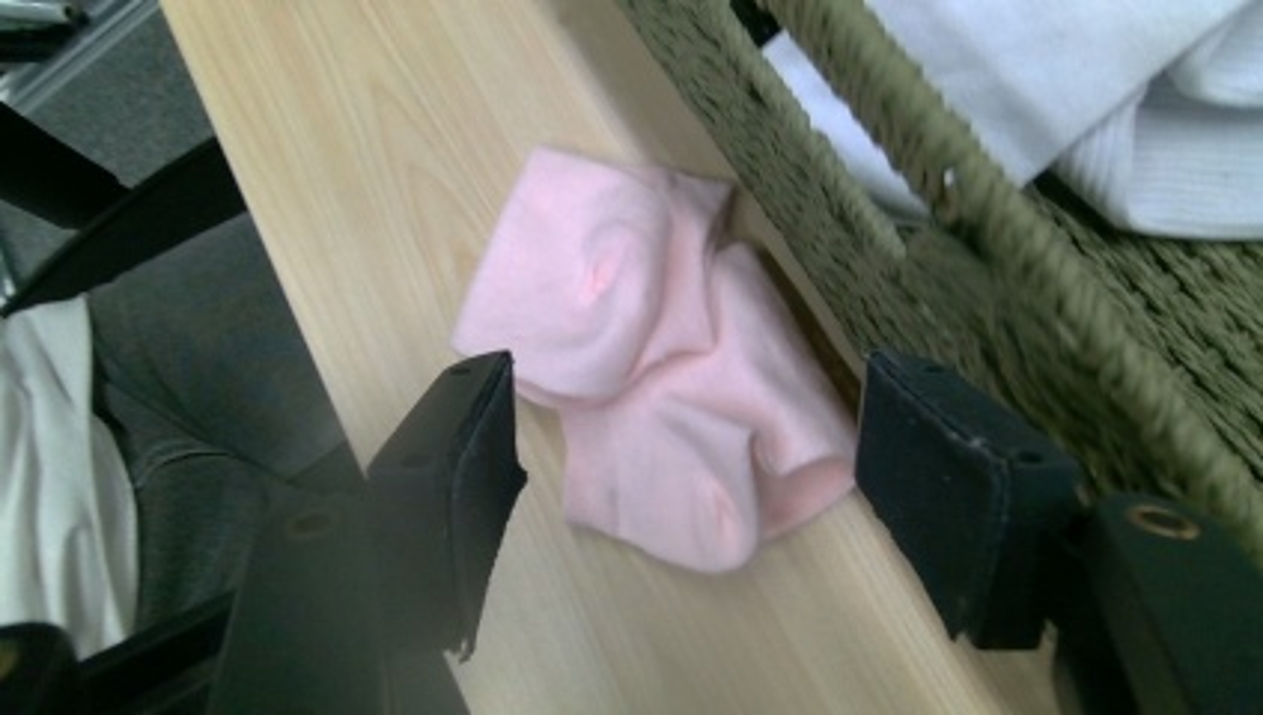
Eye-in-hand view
(1) What is the camera-relative position of the pink sock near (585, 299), in centimetres, with the axes x right, y down, z forward?
Solution: (-1.6, -2.0, 22.6)
